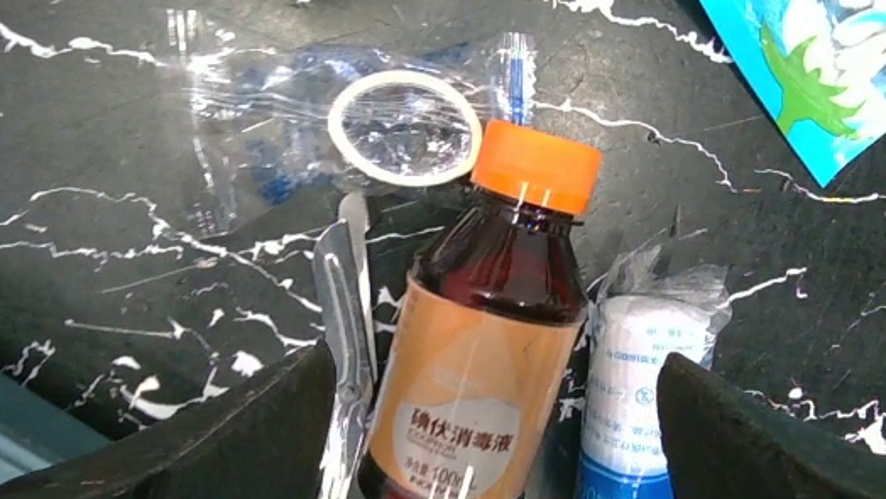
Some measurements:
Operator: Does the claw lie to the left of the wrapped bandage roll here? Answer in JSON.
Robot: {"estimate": true}
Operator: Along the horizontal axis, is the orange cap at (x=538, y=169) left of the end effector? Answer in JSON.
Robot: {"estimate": false}
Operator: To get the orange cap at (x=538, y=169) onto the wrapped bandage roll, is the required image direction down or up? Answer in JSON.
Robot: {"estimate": "down"}
